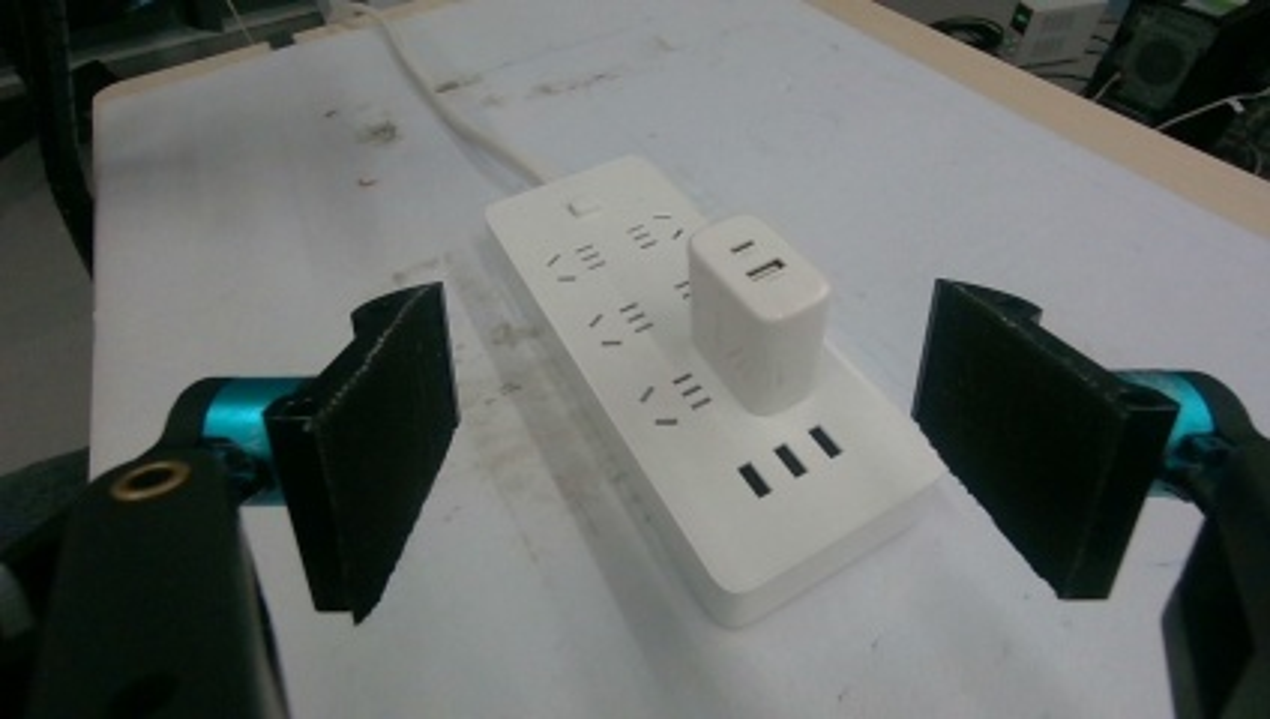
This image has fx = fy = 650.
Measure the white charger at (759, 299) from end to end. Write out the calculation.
Actual span ≈ 6.4 cm
Edges: (759, 220), (759, 414)
Span in pixels = 414 − 220 = 194 px
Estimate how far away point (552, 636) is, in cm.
20.8
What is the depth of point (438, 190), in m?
0.373
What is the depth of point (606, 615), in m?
0.211
